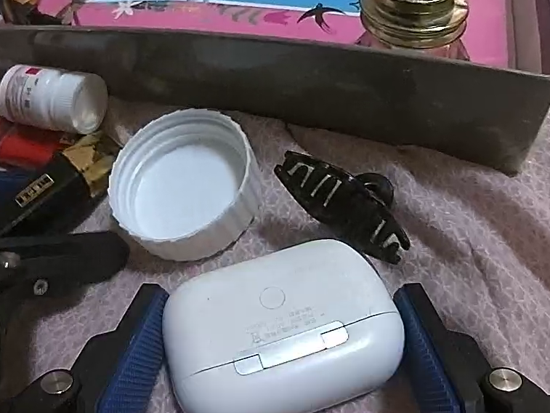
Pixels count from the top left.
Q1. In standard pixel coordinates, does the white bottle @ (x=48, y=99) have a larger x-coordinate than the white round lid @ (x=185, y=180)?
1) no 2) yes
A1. 1)

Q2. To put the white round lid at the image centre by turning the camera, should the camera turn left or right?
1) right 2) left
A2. 2)

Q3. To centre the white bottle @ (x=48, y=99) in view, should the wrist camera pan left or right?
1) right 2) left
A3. 2)

